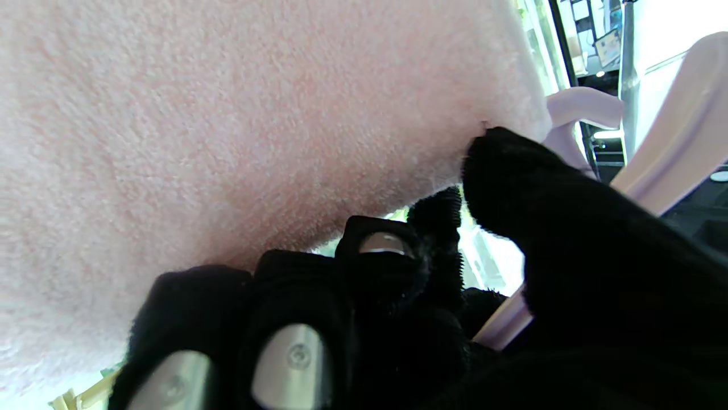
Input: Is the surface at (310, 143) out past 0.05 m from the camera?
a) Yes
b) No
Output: a)
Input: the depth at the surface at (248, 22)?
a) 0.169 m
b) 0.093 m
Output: b)
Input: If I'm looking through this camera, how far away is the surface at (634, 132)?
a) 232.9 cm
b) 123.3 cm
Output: b)
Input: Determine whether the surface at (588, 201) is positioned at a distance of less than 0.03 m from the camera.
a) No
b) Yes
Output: a)
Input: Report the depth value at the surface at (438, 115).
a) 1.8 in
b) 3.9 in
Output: b)
